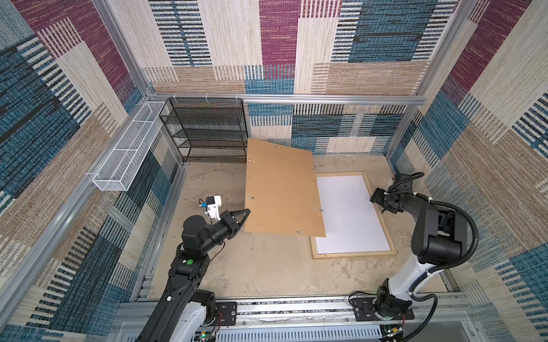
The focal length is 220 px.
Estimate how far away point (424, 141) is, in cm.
97.5
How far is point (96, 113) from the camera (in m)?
0.69
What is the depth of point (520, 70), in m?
0.58
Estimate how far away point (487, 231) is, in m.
0.68
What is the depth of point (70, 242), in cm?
59.5
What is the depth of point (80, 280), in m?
0.62
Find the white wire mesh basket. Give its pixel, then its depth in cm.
(118, 170), 72.0 cm
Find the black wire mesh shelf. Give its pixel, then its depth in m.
(194, 122), 1.083 m
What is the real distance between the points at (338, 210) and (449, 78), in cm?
66.9
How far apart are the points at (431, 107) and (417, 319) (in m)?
0.83
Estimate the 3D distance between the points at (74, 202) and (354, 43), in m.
1.04
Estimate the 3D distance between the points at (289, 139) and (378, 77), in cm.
50.3
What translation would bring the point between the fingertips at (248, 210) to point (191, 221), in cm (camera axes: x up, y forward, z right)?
-0.4, -15.8, -13.2
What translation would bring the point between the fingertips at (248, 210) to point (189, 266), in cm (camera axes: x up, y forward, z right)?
-11.7, -18.0, -12.8
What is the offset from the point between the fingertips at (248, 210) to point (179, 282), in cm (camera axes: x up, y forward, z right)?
-14.3, -21.4, -13.8
